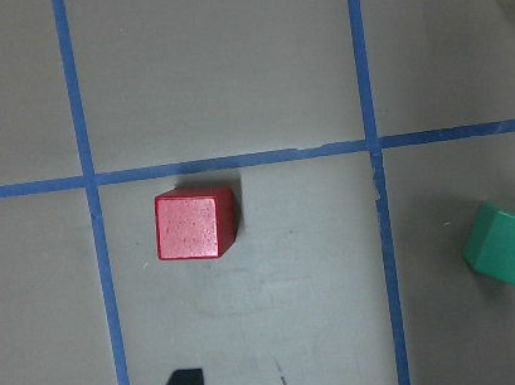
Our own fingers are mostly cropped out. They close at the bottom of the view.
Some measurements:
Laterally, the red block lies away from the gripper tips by 11.8cm left.
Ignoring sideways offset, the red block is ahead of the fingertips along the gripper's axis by 27.5cm.
